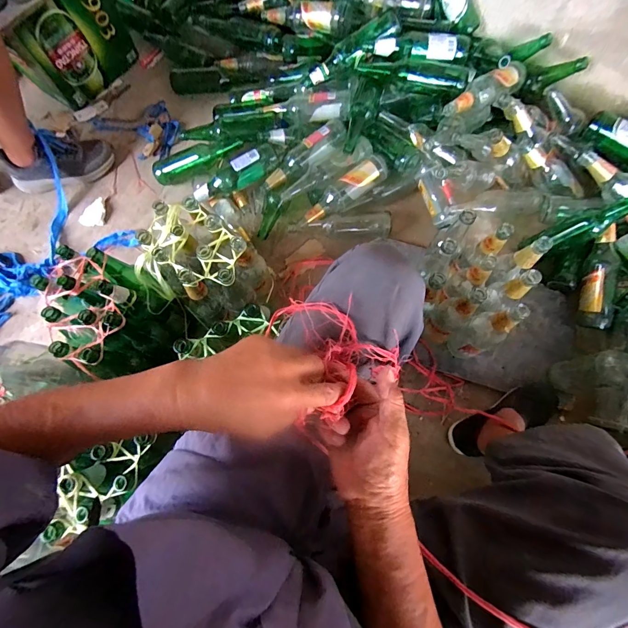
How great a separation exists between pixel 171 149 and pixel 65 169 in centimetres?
28.3

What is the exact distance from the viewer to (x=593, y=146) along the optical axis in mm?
815

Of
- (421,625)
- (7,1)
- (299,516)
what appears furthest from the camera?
(7,1)

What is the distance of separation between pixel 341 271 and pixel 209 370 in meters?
0.191

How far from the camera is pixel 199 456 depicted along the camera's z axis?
0.421 m

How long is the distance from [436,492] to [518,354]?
366mm

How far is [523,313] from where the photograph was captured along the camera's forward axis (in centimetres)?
58.6

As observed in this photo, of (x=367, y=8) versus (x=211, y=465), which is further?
(x=367, y=8)

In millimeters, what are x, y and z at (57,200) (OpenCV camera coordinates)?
(-703, -311, 962)

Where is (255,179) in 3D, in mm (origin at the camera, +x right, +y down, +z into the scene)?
(-152, -352, 914)

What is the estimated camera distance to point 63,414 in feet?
0.960

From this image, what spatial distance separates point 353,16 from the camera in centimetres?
90.3

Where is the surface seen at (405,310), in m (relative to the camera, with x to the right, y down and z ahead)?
(0.108, -0.004, 0.413)

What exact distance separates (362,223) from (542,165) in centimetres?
42.2

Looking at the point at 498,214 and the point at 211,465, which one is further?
the point at 498,214

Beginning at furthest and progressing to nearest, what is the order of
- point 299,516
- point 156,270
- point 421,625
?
point 156,270 > point 299,516 > point 421,625

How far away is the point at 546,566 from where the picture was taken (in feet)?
1.066

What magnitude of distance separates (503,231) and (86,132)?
3.834 ft

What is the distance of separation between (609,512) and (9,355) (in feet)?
3.217

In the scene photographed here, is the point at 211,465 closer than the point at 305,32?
Yes

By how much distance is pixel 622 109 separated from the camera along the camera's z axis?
81.9 centimetres

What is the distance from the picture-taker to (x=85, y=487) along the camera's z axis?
0.560 m

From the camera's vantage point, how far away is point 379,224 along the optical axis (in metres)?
0.873
